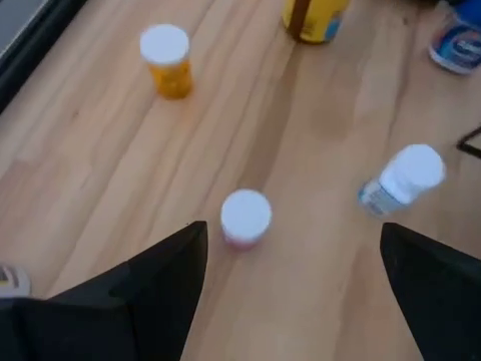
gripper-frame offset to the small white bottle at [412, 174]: right by 10.7 cm, down by 3.0 cm and forward by 15.9 cm
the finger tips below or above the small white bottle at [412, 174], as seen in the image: below
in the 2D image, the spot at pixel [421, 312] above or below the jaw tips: below
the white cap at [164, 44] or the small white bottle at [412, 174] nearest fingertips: the small white bottle
